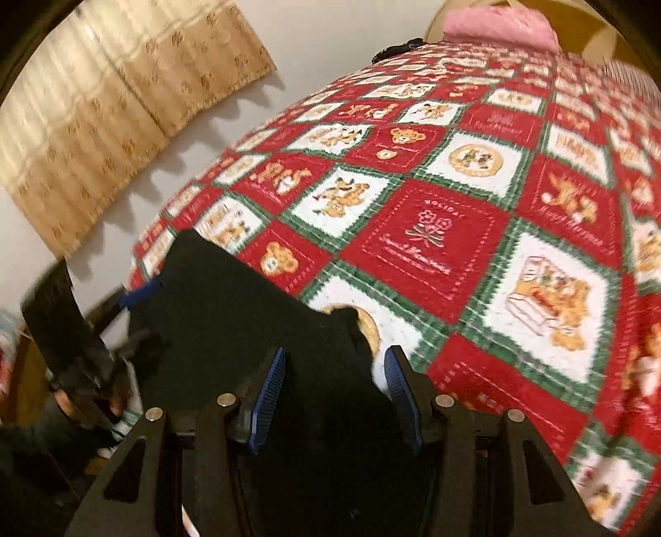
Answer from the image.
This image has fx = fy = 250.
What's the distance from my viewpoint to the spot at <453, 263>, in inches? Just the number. 5.4
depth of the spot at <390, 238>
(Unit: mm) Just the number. 166
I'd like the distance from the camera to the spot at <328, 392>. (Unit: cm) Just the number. 11.6
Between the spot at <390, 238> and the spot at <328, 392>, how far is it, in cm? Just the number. 10.5
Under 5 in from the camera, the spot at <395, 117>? Nope.
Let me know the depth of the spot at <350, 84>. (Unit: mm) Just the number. 472
